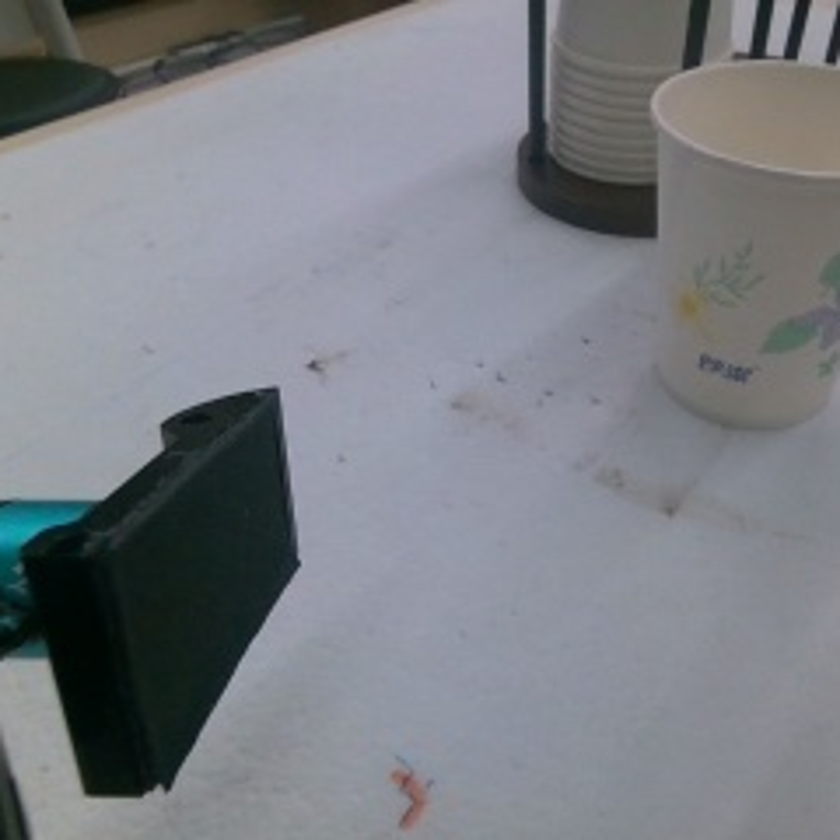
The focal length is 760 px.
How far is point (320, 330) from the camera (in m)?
0.253
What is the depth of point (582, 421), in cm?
21.9
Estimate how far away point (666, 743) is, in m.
0.149
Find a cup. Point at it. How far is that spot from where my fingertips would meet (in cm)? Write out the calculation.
Where the fingertips would meet: at (607, 463), depth: about 11.2 cm
Cup: at (803, 148), depth: about 21.3 cm
Forward = object depth - fingertip depth = 21.3 - 11.2 = 10.1 cm
Right of the fingertips: about 6.5 cm
Down from the fingertips: about -8.3 cm
Total distance = sqrt(forward^2 + right^2 + down^2) = sqrt(10.1^2 + 6.5^2 + (-8.3)^2) = 14.6 cm
